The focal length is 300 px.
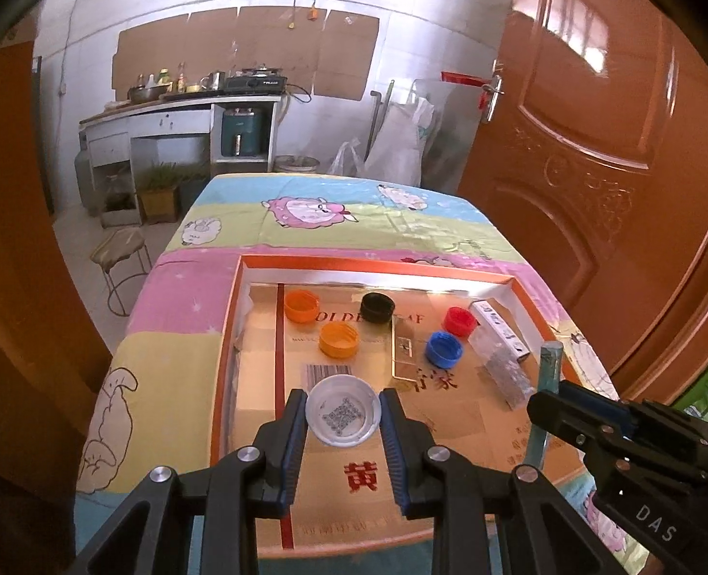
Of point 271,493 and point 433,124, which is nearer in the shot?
point 271,493

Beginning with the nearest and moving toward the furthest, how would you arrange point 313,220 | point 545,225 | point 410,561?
point 410,561
point 313,220
point 545,225

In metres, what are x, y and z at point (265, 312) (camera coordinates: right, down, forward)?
(-0.074, 0.020, 0.238)

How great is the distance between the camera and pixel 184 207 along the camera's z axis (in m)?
1.523

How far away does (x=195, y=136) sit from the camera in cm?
140.2

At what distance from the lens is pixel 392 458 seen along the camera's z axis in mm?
81

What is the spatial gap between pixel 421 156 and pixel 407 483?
4.988 feet

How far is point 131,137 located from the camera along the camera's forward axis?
43.80 inches

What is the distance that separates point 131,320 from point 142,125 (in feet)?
5.123

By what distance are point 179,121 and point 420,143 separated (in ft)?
3.976

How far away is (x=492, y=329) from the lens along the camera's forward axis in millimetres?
266

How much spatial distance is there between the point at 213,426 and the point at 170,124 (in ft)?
5.326

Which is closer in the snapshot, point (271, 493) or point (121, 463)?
point (271, 493)

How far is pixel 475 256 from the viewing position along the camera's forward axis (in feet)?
1.333

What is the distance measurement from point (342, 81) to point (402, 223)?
173.1 cm

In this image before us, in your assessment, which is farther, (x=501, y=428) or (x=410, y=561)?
(x=501, y=428)

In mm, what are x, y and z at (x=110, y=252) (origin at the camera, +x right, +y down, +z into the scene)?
(-908, -164, 830)

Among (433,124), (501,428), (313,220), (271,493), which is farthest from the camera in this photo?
(433,124)

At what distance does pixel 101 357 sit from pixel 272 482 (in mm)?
202

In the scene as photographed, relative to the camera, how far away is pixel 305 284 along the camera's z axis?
0.275 m

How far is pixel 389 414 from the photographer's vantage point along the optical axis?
97 millimetres

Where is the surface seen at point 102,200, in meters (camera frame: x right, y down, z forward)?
(-1.584, -0.618, 1.329)

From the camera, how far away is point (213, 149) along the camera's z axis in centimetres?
136.1
